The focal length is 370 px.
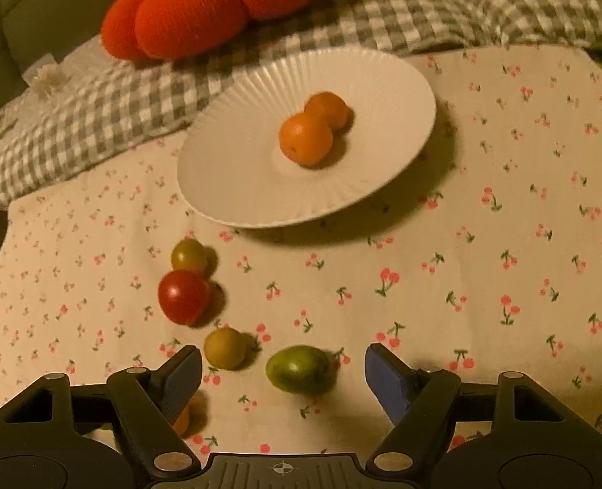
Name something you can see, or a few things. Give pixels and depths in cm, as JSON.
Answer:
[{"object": "green round fruit", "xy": [297, 370], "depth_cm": 19.0}]

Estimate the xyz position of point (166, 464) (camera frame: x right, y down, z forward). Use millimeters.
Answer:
(-23, 37, 53)

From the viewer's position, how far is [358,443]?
0.580ft

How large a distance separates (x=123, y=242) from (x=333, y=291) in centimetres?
21.0

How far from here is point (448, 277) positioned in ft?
0.698

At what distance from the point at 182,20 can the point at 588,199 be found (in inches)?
15.39

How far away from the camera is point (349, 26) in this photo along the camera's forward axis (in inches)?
13.58

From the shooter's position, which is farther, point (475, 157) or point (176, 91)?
point (176, 91)

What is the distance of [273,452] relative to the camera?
187mm

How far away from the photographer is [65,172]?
442 mm

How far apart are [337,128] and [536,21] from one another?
0.255m

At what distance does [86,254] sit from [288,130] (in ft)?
0.796

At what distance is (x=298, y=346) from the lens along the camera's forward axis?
20.2 cm

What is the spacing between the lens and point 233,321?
246 mm

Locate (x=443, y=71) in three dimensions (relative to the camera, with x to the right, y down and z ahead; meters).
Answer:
(0.132, -0.160, 0.303)

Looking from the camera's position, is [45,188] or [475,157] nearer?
[475,157]

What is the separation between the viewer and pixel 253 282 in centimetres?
25.7
